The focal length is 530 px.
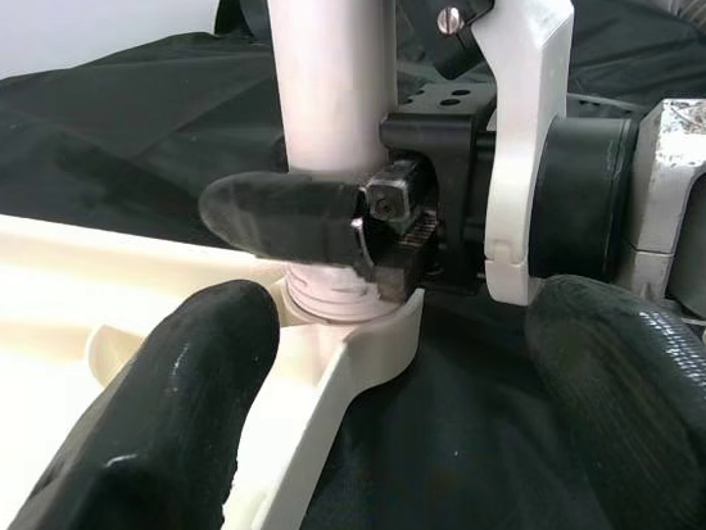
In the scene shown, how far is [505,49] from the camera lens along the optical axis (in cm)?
12.0

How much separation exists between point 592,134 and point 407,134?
47 mm

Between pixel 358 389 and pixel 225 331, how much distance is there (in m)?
0.118

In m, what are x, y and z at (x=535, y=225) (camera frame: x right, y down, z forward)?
(0.047, -0.010, 0.133)

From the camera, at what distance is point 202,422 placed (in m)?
0.064

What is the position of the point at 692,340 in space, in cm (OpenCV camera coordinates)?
(4.4, 1.0, 6.7)

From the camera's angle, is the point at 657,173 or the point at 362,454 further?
the point at 362,454

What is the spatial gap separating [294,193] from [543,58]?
0.234 ft

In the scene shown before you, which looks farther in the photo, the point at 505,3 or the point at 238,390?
the point at 505,3

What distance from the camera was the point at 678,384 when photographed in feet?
0.203

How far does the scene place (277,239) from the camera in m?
0.153

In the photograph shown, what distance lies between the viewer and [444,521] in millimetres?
155

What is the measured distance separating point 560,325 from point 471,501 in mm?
98

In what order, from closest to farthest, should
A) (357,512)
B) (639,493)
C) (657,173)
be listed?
(639,493)
(657,173)
(357,512)

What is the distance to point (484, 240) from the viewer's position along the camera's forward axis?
0.454 feet

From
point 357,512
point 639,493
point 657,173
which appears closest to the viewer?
point 639,493

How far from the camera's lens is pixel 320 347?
17.4 centimetres

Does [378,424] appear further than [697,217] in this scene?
Yes

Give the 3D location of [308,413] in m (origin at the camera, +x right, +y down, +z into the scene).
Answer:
(-0.013, 0.043, 0.150)

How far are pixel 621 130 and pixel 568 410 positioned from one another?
0.252 feet

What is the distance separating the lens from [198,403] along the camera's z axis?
0.064 m

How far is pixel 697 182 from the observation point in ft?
0.365
